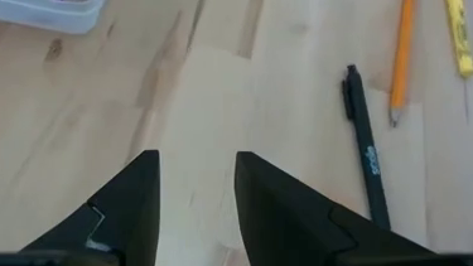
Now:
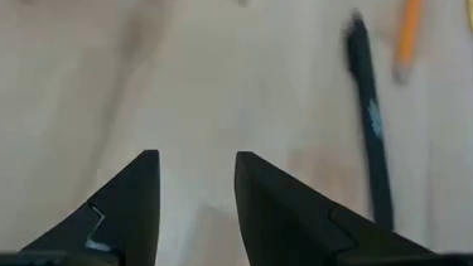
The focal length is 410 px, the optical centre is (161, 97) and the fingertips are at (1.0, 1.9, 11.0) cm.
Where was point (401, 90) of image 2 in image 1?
[396, 132]
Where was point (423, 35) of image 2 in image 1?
[414, 81]
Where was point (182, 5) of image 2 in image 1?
[191, 60]
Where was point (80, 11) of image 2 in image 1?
[102, 70]
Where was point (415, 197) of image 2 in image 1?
[415, 229]
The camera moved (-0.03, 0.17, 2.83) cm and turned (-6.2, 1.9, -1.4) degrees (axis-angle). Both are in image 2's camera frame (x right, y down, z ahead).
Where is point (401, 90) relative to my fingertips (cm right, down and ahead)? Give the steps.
Match in image 1: (396, 132)
Lens distortion: small
Corrected for the turn = (396, 132) rotated by (6.2, -1.9, 1.4) degrees = (377, 93)
Parallax in x = 377 - 401 = -24 px
Pixels from centre = 377 - 161 = 216 px
Depth = (focal length · move right - pixels from centre · move ahead) / parallax = (410 · (-0.03) - 216 · 2.83) / (-24) = (-12.3 - 611.28) / (-24) = -623.58 / (-24) = 26.0 cm
Right of the camera ≈ 15.4 cm
Down from the camera ≈ -0.5 cm
Offset = (right, down, depth) - fingertips = (15.4, -0.5, 26.0) - (1.0, 1.9, 11.0) = (14.4, -2.4, 15.0) cm
Between the fingers? no
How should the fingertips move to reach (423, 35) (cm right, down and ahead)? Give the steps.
Match in image 1: (414, 81)
Lens distortion: small
Corrected for the turn = (414, 81) rotated by (6.2, -1.9, 1.4) degrees = (399, 43)
Parallax in x = 399 - 423 = -24 px
Pixels from centre = 399 - 161 = 238 px
Depth = (focal length · move right - pixels from centre · move ahead) / parallax = (410 · (-0.03) - 238 · 2.83) / (-24) = (-12.3 - 673.54) / (-24) = -685.84 / (-24) = 28.6 cm
Right of the camera ≈ 18.5 cm
Down from the camera ≈ -4.4 cm
Offset = (right, down, depth) - fingertips = (18.5, -4.4, 28.6) - (1.0, 1.9, 11.0) = (17.5, -6.3, 17.6) cm
Between the fingers? no
